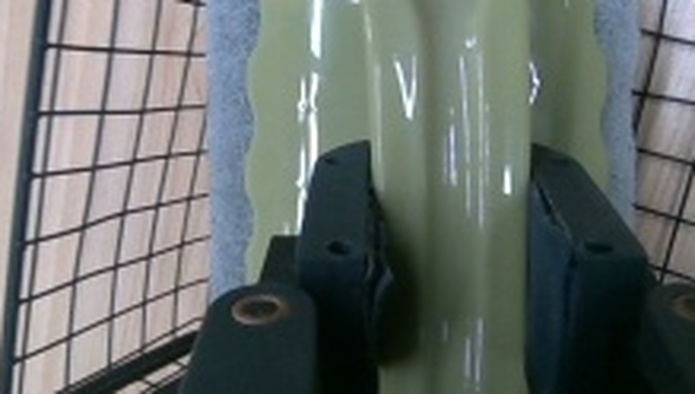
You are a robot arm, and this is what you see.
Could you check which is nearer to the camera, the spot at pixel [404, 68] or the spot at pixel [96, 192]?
spot at pixel [404, 68]
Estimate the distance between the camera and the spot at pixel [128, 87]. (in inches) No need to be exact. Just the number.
9
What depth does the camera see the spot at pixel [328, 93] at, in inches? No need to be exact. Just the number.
4
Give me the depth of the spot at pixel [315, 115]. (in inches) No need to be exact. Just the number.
4
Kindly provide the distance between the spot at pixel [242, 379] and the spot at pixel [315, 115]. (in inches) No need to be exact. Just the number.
2
